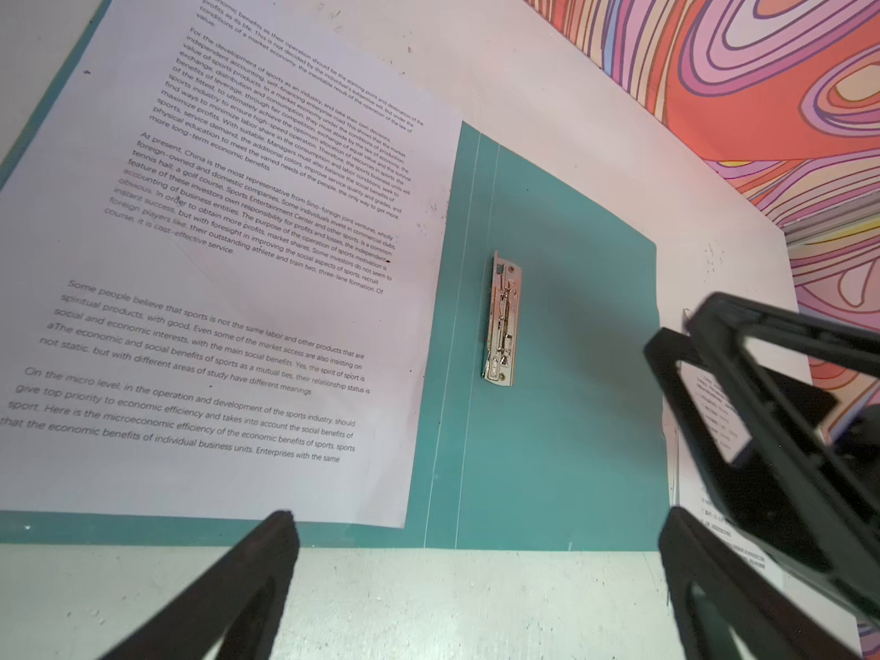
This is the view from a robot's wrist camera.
### Hand placement for shoving the teal folder toward the gripper: left or right side of it, from the camera's view?
A. right
B. left
A

### Counting everything to the gripper's right as seen by the camera, is the teal folder one of the things counted?
A. yes
B. no
A

